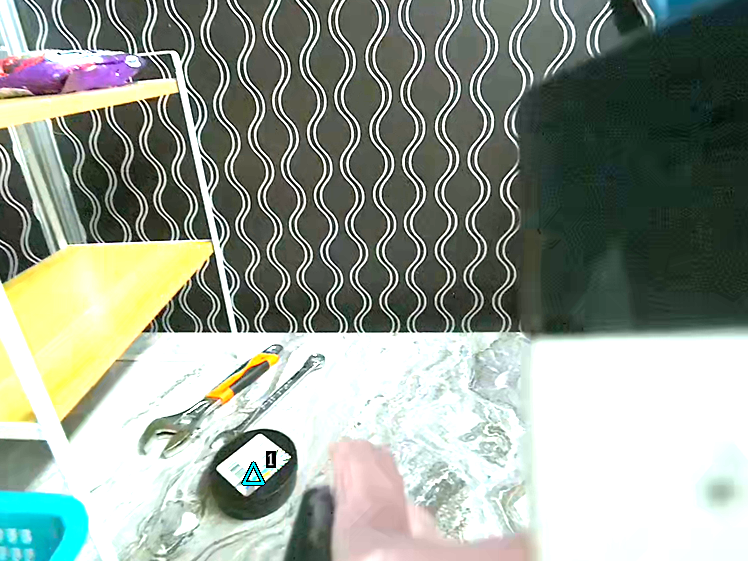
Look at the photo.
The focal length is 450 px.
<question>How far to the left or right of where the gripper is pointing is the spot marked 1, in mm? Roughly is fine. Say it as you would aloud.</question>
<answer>left: seventy-four millimetres</answer>
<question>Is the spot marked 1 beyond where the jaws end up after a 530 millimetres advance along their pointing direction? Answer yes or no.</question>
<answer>no</answer>
